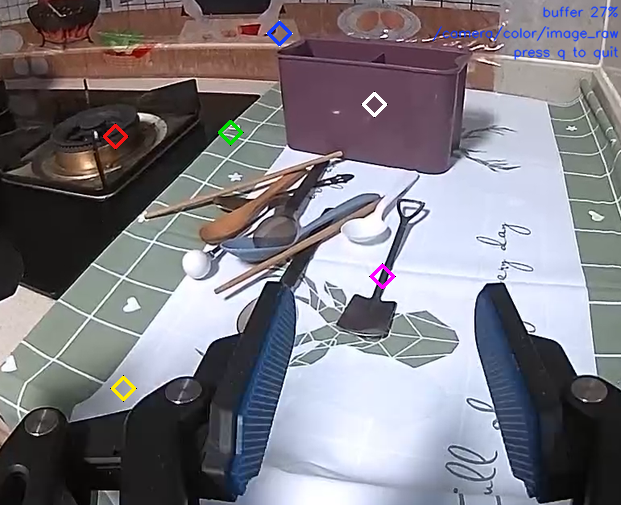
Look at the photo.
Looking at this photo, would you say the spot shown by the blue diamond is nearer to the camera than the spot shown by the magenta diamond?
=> No.
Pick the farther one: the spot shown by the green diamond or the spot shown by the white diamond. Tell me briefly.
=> My answer is the spot shown by the green diamond.
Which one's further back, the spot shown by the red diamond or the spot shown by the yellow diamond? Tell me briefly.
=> the spot shown by the red diamond
